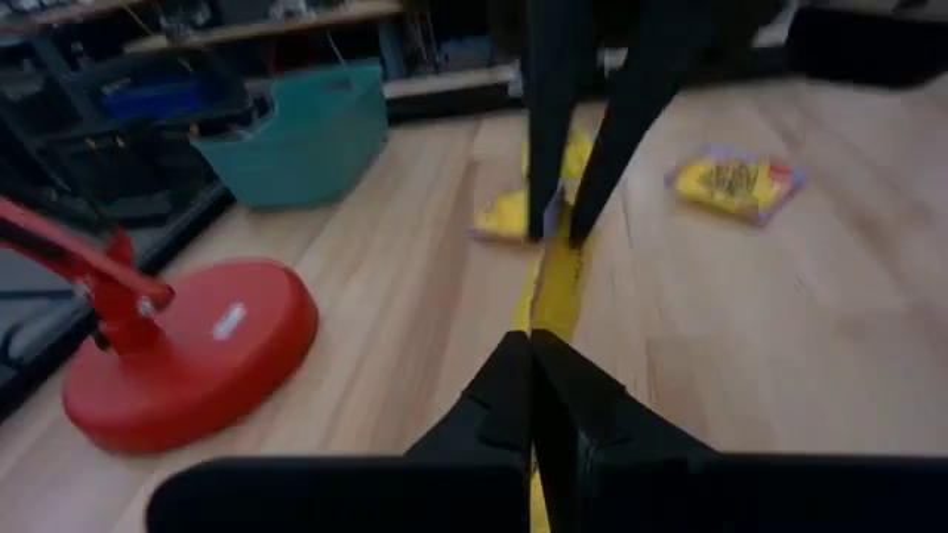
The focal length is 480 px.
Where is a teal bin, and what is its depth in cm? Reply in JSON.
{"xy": [294, 162], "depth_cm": 42.7}
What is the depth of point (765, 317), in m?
0.255
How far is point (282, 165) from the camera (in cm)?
42.8
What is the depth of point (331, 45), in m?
2.690
